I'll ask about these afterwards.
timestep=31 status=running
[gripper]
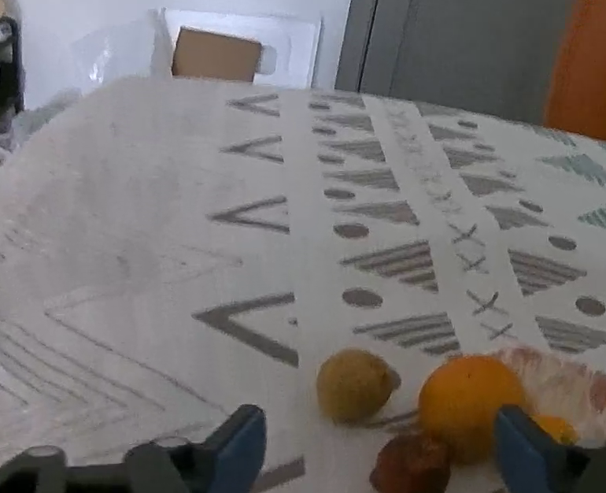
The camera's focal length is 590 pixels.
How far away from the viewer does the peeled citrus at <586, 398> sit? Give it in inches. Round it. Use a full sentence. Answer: The distance from the camera to the peeled citrus at <586, 398> comes out to 8 inches.
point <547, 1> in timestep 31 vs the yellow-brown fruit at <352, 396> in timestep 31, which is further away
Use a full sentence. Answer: Between point <547, 1> in timestep 31 and the yellow-brown fruit at <352, 396> in timestep 31, the greater distance from the camera belongs to point <547, 1> in timestep 31.
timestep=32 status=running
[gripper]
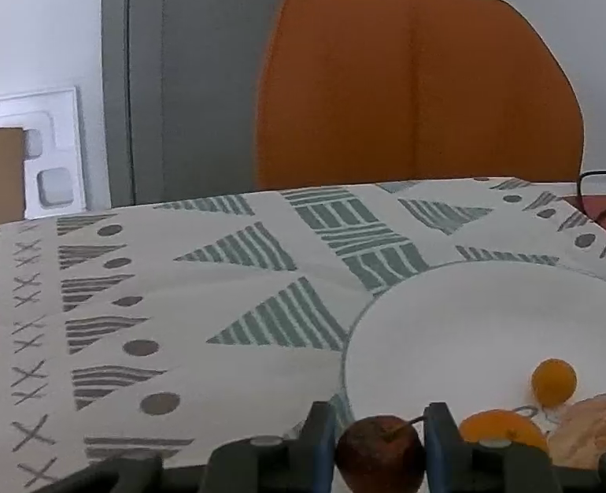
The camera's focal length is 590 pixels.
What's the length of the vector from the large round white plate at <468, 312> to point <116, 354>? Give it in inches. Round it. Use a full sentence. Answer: From the large round white plate at <468, 312> to point <116, 354> it is 7 inches.
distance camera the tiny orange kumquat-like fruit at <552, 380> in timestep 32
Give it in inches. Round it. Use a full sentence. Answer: The photo places the tiny orange kumquat-like fruit at <552, 380> in timestep 32 at a depth of 10 inches.
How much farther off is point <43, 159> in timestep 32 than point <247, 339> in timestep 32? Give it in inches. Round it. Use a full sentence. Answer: Measured from the camera, point <43, 159> in timestep 32 sits behind point <247, 339> in timestep 32 by 47 inches.
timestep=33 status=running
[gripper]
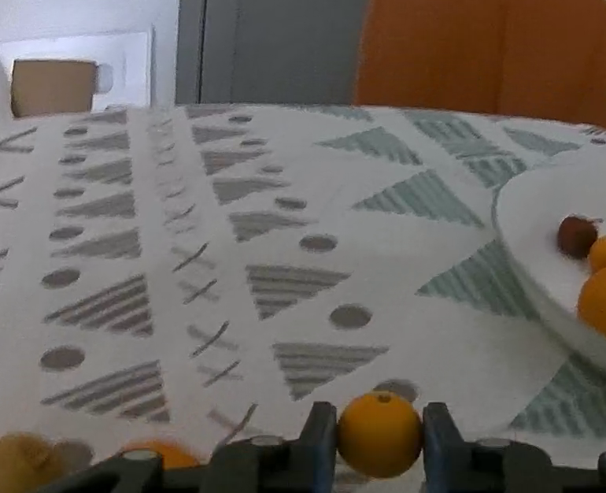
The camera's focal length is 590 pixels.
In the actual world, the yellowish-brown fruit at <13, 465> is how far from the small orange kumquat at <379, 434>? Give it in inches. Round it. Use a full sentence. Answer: The small orange kumquat at <379, 434> lies at a distance from the yellowish-brown fruit at <13, 465> of about 4 inches.
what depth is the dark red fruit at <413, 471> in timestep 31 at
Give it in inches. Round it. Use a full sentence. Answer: From where the picture was taken, the dark red fruit at <413, 471> in timestep 31 is about 7 inches away.
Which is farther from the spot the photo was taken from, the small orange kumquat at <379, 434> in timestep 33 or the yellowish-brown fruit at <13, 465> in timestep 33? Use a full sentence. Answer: Depth comparison of the small orange kumquat at <379, 434> in timestep 33 and the yellowish-brown fruit at <13, 465> in timestep 33: the farther is the yellowish-brown fruit.
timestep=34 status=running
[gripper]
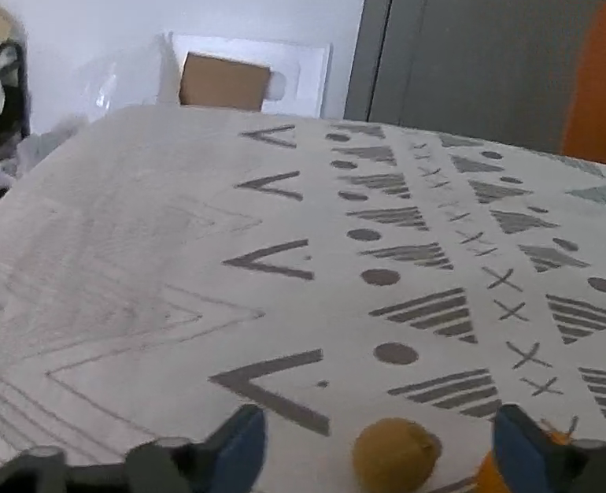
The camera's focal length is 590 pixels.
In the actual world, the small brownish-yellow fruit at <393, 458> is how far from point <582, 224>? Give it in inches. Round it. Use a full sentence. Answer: A straight line from the small brownish-yellow fruit at <393, 458> to point <582, 224> would be 10 inches long.
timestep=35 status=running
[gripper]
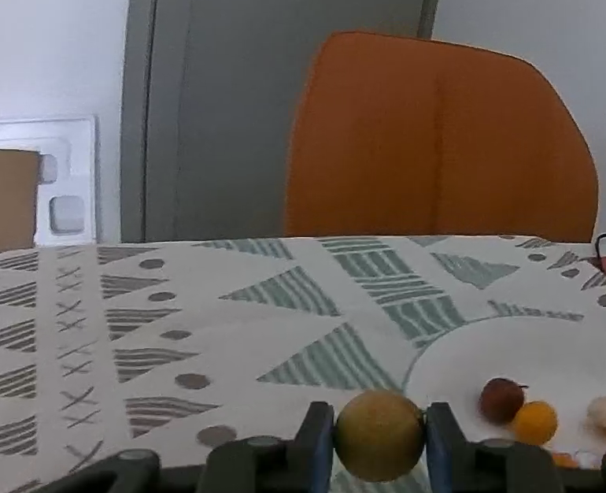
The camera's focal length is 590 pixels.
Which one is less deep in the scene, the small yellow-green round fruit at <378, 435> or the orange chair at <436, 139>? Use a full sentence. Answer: Out of the small yellow-green round fruit at <378, 435> and the orange chair at <436, 139>, closest to the camera is the small yellow-green round fruit.
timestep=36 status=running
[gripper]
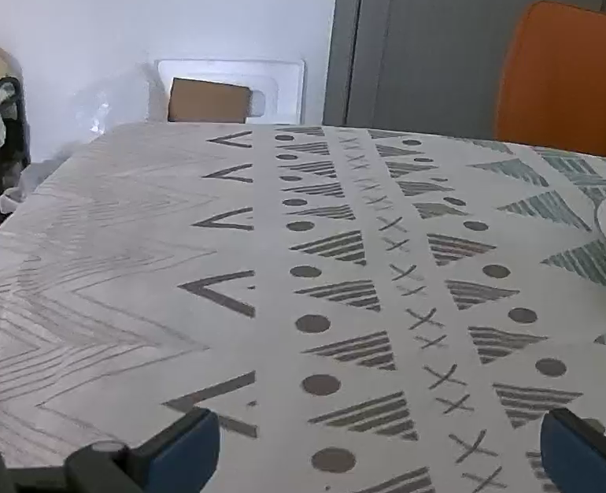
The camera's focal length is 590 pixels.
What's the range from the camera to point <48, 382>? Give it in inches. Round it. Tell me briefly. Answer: The range from the camera to point <48, 382> is 10 inches.
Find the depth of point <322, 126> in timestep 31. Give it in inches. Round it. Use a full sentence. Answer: The estimated depth of point <322, 126> in timestep 31 from the camera is 17 inches.
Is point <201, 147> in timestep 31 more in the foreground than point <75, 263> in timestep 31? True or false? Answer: false
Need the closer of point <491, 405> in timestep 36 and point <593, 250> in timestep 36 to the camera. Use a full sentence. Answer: Between point <491, 405> in timestep 36 and point <593, 250> in timestep 36, the lens is nearest to point <491, 405> in timestep 36.
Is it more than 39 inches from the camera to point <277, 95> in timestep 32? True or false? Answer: false
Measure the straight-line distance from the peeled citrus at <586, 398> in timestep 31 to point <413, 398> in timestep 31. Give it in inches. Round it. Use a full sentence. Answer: Point <413, 398> in timestep 31 lies at a distance from the peeled citrus at <586, 398> in timestep 31 of about 3 inches.
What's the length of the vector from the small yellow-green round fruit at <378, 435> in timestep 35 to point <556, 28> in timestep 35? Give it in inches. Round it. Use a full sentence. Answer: The 3D distance between the small yellow-green round fruit at <378, 435> in timestep 35 and point <556, 28> in timestep 35 comes to 51 inches.
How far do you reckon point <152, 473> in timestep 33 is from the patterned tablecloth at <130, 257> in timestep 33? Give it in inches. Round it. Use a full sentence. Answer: The vector from point <152, 473> in timestep 33 to the patterned tablecloth at <130, 257> in timestep 33 has a length of 8 inches.
